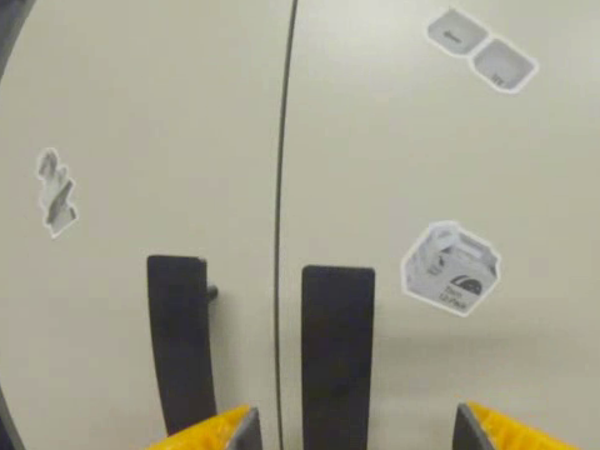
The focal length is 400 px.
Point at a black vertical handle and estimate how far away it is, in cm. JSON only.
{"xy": [340, 286], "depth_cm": 16.7}
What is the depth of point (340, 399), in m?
0.171
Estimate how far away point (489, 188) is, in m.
0.187
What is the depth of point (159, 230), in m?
0.201
